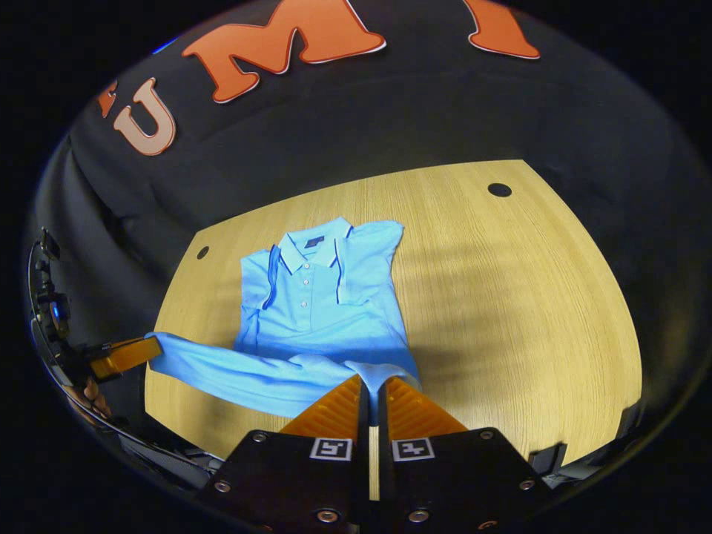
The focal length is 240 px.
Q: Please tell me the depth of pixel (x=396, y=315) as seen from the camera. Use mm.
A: around 327 millimeters
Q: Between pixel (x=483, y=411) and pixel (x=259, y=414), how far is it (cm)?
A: around 32.4 centimeters
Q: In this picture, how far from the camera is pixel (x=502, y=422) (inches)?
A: around 7.4 inches
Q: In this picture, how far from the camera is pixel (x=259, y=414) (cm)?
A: around 28.5 centimeters
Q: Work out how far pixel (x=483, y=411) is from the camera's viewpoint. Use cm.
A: around 20.7 centimeters
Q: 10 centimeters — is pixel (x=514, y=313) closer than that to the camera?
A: no
